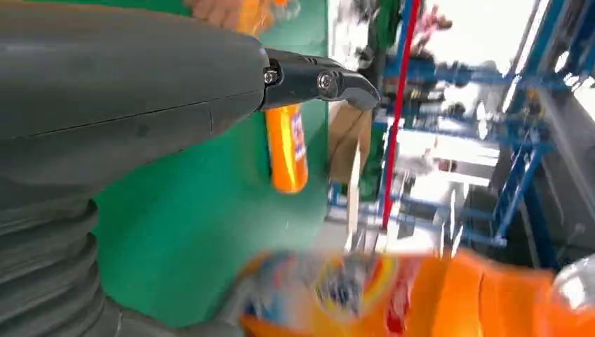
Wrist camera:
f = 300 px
> Please give distance of pixel (364, 187) from pixel (123, 293).
(a) 11.68 m (b) 2.96 m (c) 5.88 m
(b)
> Compare pixel (123, 293) with pixel (364, 187): which one is closer to the camera?
(a) pixel (364, 187) (b) pixel (123, 293)
(b)
